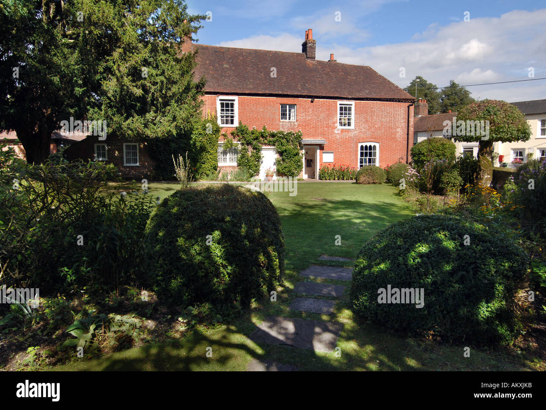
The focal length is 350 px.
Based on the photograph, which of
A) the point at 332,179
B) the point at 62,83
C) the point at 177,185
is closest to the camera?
the point at 62,83

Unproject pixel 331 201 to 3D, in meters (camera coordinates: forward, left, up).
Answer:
(14.94, -2.51, 0.15)

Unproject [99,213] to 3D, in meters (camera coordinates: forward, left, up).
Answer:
(5.01, 2.48, -0.12)

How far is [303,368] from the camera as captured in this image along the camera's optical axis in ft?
10.9

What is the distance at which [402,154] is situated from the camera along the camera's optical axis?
27640 millimetres

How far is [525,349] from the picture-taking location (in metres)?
3.54

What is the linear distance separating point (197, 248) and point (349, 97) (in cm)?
2438

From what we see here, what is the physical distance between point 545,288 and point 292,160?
70.3 ft

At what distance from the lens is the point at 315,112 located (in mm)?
25755

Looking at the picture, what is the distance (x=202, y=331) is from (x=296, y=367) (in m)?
1.24

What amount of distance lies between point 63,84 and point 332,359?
15.2 meters

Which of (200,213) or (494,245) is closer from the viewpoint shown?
(494,245)

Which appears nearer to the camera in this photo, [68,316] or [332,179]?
[68,316]

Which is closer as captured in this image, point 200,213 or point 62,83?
point 200,213

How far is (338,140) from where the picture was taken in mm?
26515

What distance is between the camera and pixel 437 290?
12.0 feet

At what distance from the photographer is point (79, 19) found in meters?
14.6

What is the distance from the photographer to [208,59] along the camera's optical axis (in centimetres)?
2503

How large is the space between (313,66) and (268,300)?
25916 mm

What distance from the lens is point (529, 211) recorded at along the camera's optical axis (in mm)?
7074

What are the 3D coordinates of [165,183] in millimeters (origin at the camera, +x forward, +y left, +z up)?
(20566, 6301, 1262)

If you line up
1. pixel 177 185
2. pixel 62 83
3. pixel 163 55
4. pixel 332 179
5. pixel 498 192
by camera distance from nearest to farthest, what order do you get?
pixel 498 192, pixel 62 83, pixel 163 55, pixel 177 185, pixel 332 179

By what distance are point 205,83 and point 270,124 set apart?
6.72 metres
